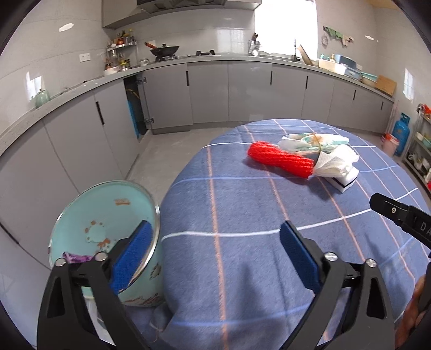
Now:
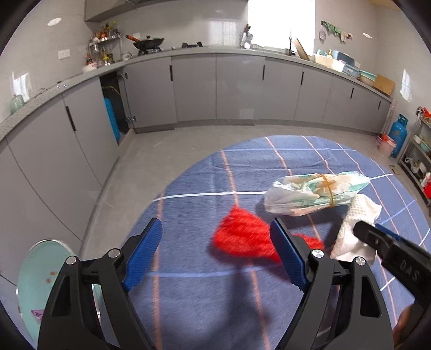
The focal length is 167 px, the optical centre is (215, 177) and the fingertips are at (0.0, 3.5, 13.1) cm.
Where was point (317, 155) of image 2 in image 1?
[311, 130]
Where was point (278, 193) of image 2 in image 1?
[286, 143]
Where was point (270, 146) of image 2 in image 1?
[276, 123]
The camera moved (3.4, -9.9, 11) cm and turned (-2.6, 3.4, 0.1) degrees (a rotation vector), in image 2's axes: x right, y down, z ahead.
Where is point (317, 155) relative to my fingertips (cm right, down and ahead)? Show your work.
Same point in image 1: (311, 130)
Lens distortion: too large to triangulate
Depth by eye ≈ 26.6 cm
Right of the camera ≈ 19.0 cm
Down from the camera ≈ -4.0 cm
Offset = (right, down, depth) - fingertips = (19.0, -4.0, 26.6) - (0.0, 3.5, 13.1) = (19.0, -7.5, 13.5) cm
Is that point where the fingertips would close? no
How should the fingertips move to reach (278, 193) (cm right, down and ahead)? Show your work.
Same point in image 1: (286, 143)
Lens distortion: too large to triangulate
Depth by eye ≈ 17.6 cm
Right of the camera ≈ 6.9 cm
Down from the camera ≈ 1.9 cm
Offset = (right, down, depth) - fingertips = (6.9, 1.9, 17.6) - (0.0, 3.5, 13.1) = (6.9, -1.6, 4.5) cm
Is that point where the fingertips would close? no
